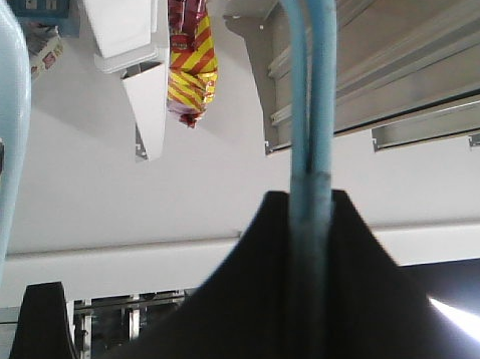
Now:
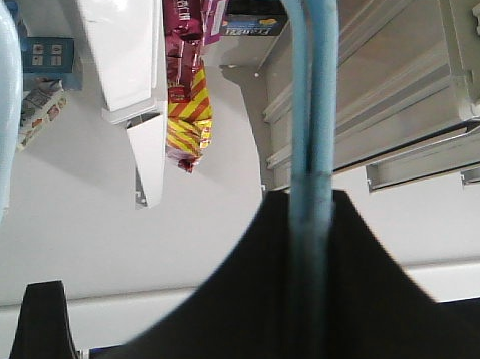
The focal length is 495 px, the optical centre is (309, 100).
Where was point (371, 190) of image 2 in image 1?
[376, 149]
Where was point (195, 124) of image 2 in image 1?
[199, 77]
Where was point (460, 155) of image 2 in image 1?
[472, 118]
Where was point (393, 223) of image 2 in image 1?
[396, 183]
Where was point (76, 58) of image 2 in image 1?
[72, 2]
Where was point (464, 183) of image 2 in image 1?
[471, 144]
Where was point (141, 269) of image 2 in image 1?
[141, 221]
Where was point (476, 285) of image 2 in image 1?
[476, 246]
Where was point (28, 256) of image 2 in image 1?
[26, 205]
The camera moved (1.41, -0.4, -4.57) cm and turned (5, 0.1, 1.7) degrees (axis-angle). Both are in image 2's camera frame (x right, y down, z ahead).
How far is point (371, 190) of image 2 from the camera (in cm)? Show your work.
Match in image 1: (376, 149)
Lens distortion: small
Corrected for the turn = (376, 149) rotated by (-5, -0.1, -1.7) degrees = (378, 191)
Parallax in x = 378 - 371 = 7 px, too small to triangulate
Depth: about 137.4 cm
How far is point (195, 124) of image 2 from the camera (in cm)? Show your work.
Match in image 1: (199, 77)
Lens distortion: small
Corrected for the turn = (199, 77) rotated by (-5, -0.1, -1.7) degrees = (198, 124)
Parallax in x = 198 - 195 = 3 px, too small to triangulate
Depth: about 62.2 cm
